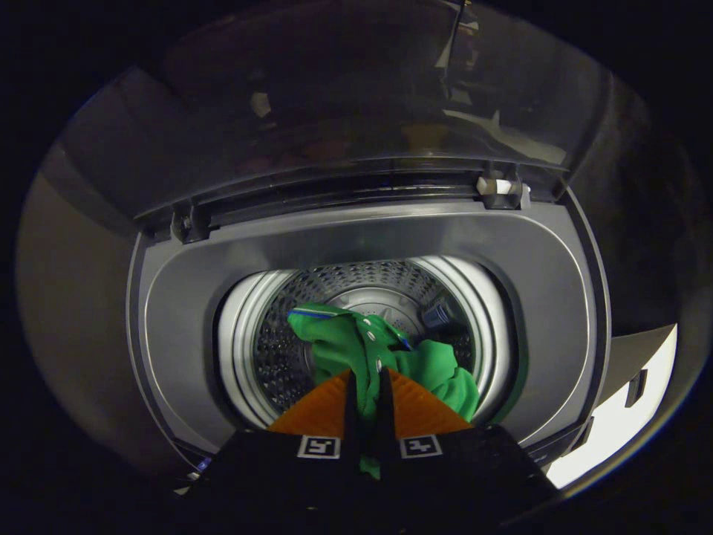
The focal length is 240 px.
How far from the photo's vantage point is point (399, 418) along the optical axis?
8.1cm

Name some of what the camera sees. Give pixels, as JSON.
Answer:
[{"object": "washing machine drum", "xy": [276, 349]}, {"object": "green garment", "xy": [365, 345]}]

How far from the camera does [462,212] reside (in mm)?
125

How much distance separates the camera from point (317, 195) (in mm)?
144

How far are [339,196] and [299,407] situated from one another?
136mm

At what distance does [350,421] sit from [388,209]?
124mm

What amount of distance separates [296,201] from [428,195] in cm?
8.2

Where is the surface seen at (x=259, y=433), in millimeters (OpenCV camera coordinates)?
(-37, 69, 60)

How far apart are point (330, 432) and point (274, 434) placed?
0.074 feet

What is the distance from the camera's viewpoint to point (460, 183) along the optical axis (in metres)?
0.135

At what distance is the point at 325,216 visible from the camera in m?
0.132

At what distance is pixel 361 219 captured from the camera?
129 millimetres

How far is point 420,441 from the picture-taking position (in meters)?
0.058

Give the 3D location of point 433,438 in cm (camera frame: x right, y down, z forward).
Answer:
(2.5, 6.8, 5.8)

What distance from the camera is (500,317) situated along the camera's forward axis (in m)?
0.170
